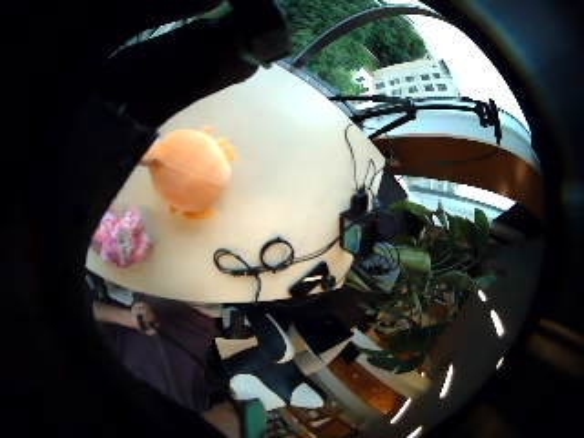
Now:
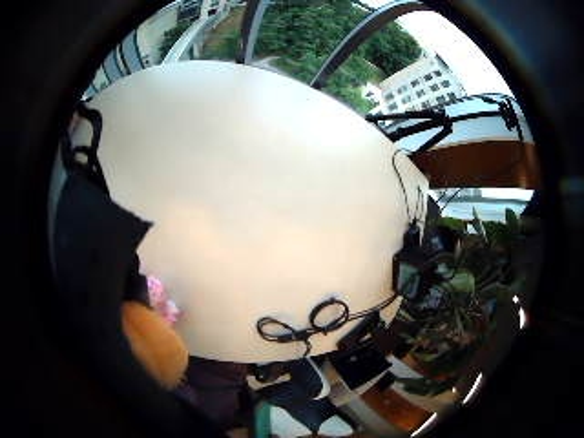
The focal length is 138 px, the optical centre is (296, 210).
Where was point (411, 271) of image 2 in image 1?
[354, 227]
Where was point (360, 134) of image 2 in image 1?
[316, 105]
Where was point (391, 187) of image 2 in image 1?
[342, 154]
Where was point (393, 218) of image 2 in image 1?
[342, 181]
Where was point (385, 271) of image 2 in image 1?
[332, 225]
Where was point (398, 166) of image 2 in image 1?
[351, 139]
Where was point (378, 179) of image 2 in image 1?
[328, 145]
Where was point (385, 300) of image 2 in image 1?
[333, 255]
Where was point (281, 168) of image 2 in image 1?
[242, 125]
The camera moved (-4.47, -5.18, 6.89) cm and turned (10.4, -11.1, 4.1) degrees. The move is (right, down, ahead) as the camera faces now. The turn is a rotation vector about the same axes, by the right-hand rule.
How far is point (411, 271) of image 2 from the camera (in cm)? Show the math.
Same point in image 1: (354, 227)
Lens distortion: too large to triangulate
Estimated depth ~ 27.1 cm
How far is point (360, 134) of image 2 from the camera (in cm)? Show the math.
Same point in image 1: (316, 105)
Lens distortion: too large to triangulate
Estimated depth ~ 26.3 cm
